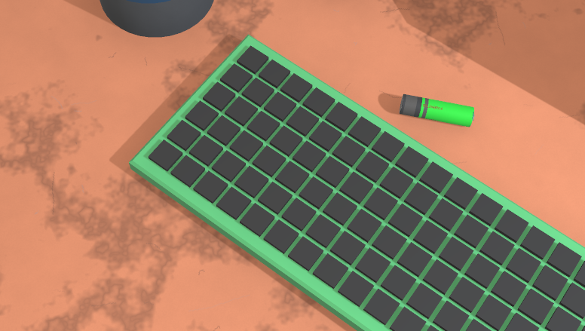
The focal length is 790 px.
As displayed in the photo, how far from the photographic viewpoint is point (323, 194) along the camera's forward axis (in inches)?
20.13

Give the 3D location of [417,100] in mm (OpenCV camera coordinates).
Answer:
(87, -45, 549)

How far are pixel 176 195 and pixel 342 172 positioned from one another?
0.359 feet

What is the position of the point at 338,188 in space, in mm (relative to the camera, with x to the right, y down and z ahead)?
(30, 15, 517)

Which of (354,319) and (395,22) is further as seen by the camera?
(395,22)

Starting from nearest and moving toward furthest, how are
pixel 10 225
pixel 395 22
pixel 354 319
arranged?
1. pixel 354 319
2. pixel 10 225
3. pixel 395 22

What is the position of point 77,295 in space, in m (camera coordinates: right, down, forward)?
(-0.135, 0.082, 0.492)

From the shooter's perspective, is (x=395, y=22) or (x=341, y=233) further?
(x=395, y=22)

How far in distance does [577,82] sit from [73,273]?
37.9 cm

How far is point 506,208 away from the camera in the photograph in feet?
1.692

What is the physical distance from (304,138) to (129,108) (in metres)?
0.126

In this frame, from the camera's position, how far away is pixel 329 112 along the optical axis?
54.2cm

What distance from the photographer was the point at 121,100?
55.6 centimetres

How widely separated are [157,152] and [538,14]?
308mm

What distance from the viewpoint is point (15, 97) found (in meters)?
0.553

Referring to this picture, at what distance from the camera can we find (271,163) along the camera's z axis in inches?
20.46

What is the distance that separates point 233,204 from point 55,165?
0.127 metres

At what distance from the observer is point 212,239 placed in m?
0.513

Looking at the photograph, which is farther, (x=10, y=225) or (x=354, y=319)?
(x=10, y=225)

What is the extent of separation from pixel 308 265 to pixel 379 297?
1.88 inches

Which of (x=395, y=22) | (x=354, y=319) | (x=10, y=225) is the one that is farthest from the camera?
(x=395, y=22)

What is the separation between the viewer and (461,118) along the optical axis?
547 millimetres

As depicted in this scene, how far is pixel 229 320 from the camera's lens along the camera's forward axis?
0.489 metres
